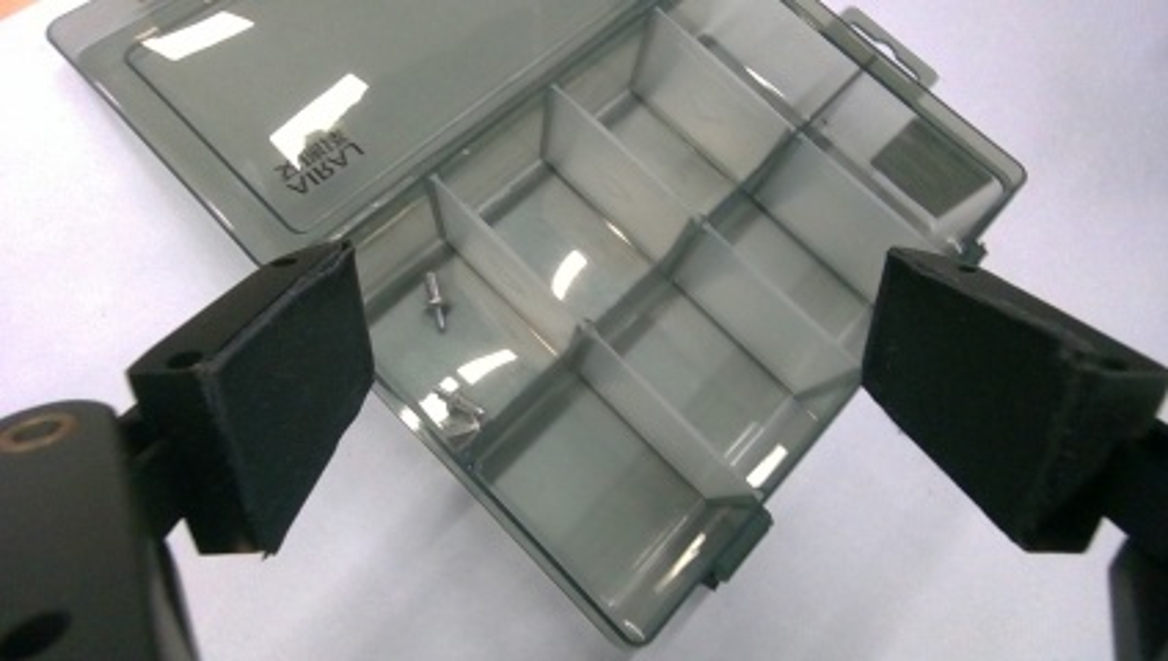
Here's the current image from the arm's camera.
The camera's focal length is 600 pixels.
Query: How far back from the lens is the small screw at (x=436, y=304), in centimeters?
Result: I'd estimate 19.9 cm.
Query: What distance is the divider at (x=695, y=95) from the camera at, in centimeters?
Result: Approximately 21.3 cm.
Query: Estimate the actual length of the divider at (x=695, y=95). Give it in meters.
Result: I'd guess 0.060 m.
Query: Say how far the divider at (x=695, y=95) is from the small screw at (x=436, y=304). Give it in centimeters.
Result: That's roughly 11.7 cm.
